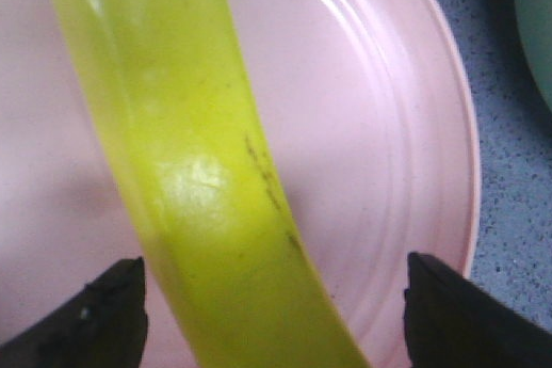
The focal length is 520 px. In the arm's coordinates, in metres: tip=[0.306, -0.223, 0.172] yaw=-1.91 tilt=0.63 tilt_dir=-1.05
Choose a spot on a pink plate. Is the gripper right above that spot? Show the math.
Pink plate: pixel (358, 79)
Going straight down, the gripper lands at: (265, 315)
Error right in the picture: about 0.051 m
Error up in the picture: about 0.072 m
Picture right, in the arm's axes = (cos(yaw), sin(yaw)) = (cos(-1.91), sin(-1.91)) = (-0.333, -0.943)
Picture up, in the arm's axes = (-sin(yaw), cos(yaw)) = (0.943, -0.333)
Move = error right * picture right + error up * picture up = 0.051 * (-0.333, -0.943) + 0.072 * (0.943, -0.333) = (0.051, -0.072) m
New position = tip + move = (0.306, -0.223) + (0.051, -0.072) = (0.357, -0.295) m
Length of the move = sqrt(0.051^2 + (-0.072)^2) = 0.088 m
Lined up (within 0.02 m)? 0.088 >= 0.02, so no
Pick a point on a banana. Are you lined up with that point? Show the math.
Banana: pixel (141, 1)
Going straight down, the gripper lands at: (265, 315)
Error right in the picture: about -0.032 m
Error up in the picture: about 0.068 m
Picture right, in the arm's axes = (cos(yaw), sin(yaw)) = (cos(-1.91), sin(-1.91)) = (-0.333, -0.943)
Picture up, in the arm's axes = (-sin(yaw), cos(yaw)) = (0.943, -0.333)
Move = error right * picture right + error up * picture up = -0.032 * (-0.333, -0.943) + 0.068 * (0.943, -0.333) = (0.075, 0.008) m
New position = tip + move = (0.306, -0.223) + (0.075, 0.008) = (0.381, -0.215) m
Length of the move = sqrt(0.075^2 + 0.008^2) = 0.075 m
Lined up (within 0.02 m)? 0.075 >= 0.02, so no
